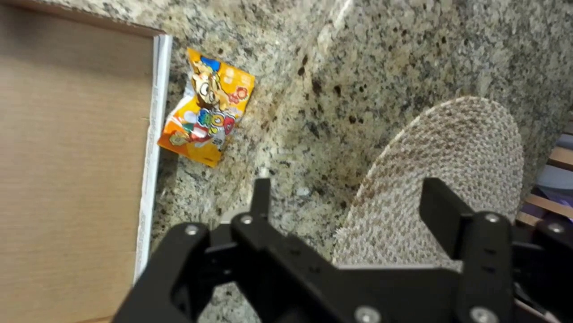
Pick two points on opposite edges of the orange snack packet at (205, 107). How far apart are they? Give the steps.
Real span ≈ 10.8 cm
Opposite edges: (187, 157), (223, 62)
Apparent span = √((223 − 187)² + (157 − 62)²) = 102 px
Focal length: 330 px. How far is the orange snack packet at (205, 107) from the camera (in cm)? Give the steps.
Depth = focal length × real span ÷ apparent span = 330 × 10.8 ÷ 102 = 34.9 cm
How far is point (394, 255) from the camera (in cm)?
41.4
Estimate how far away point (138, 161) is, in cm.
34.7
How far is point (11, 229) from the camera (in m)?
0.308
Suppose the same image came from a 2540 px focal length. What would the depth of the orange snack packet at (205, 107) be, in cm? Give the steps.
Depth = focal length × real span ÷ apparent span = 2540 × 10.8 ÷ 102 = 268.9 cm
